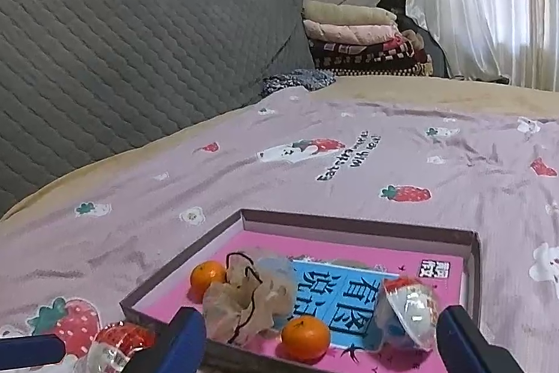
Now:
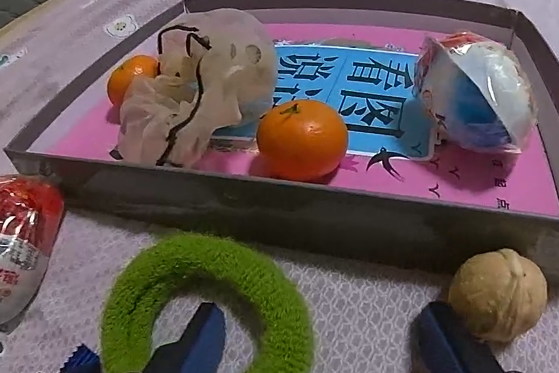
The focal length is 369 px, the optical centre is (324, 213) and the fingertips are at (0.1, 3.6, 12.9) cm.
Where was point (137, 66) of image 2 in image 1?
[211, 269]
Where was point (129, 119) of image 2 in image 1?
[209, 311]
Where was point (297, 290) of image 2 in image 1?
out of view
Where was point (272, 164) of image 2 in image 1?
[288, 350]
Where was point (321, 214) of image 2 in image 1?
out of view
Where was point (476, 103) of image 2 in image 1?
[397, 326]
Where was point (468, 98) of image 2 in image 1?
[393, 323]
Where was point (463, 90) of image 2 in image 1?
[392, 318]
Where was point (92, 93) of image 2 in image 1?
[177, 274]
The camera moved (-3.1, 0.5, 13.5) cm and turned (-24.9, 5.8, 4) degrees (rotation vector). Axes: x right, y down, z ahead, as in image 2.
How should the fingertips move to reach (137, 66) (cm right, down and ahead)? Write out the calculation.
In image 1: (211, 269)
Lens distortion: too large to triangulate
Depth ≈ 19.2 cm
Right of the camera ≈ -11.4 cm
Down from the camera ≈ -9.0 cm
From the fingertips = (right, down, depth) − fingertips = (-11.4, -9.0, 19.2) − (0.1, 3.6, 12.9) = (-11.5, -12.6, 6.3) cm
Is that point where the fingertips would close? no
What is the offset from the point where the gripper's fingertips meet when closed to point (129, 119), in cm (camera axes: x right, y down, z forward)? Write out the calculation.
In image 1: (209, 311)
Lens distortion: too large to triangulate
Depth ≈ 15.7 cm
Right of the camera ≈ -9.4 cm
Down from the camera ≈ -4.5 cm
From the fingertips = (right, down, depth) − fingertips = (-9.4, -4.5, 15.7) − (0.1, 3.6, 12.9) = (-9.5, -8.1, 2.8) cm
Is that point where the fingertips would close? no
